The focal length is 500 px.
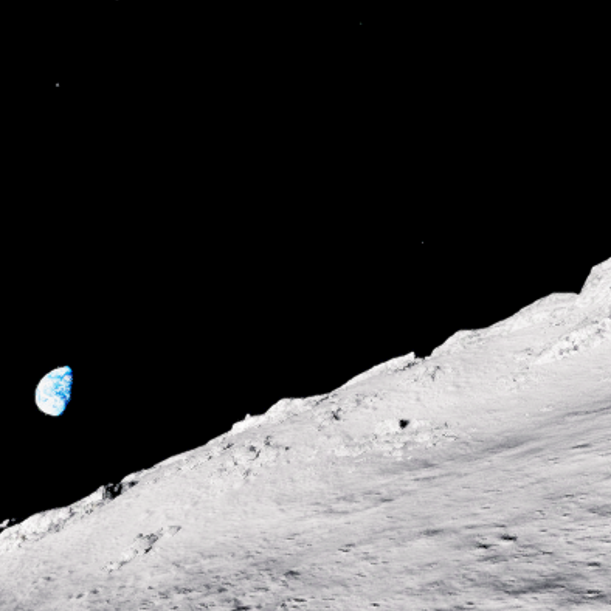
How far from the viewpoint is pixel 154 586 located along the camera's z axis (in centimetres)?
2989

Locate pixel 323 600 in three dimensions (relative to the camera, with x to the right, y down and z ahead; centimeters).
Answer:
(79, 1100, 1872)

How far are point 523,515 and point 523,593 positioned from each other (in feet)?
18.5

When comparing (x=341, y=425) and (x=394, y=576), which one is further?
(x=341, y=425)

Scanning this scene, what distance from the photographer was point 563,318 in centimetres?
5882

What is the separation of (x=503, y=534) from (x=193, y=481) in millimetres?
37221

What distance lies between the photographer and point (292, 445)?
48112mm

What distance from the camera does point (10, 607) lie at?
1436 inches

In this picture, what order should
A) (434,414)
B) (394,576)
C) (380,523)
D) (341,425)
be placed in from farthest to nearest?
1. (341,425)
2. (434,414)
3. (380,523)
4. (394,576)

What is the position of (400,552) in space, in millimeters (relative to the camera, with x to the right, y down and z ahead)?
(4079, 10313, 20514)

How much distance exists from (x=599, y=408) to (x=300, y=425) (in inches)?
1184

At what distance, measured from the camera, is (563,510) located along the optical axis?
18572 millimetres

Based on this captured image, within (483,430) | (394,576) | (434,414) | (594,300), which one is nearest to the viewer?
(394,576)

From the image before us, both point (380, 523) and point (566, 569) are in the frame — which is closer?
point (566, 569)

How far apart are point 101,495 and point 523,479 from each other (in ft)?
158

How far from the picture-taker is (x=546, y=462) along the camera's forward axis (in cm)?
2475

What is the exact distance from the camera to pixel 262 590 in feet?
72.5

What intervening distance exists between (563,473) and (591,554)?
25.6 feet

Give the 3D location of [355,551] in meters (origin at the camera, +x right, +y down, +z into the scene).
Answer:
(2.42, 11.17, 22.60)

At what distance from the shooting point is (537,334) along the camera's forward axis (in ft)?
190

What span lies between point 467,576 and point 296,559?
33.9 ft

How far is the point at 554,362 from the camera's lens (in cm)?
4848

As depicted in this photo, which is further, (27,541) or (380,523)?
(27,541)
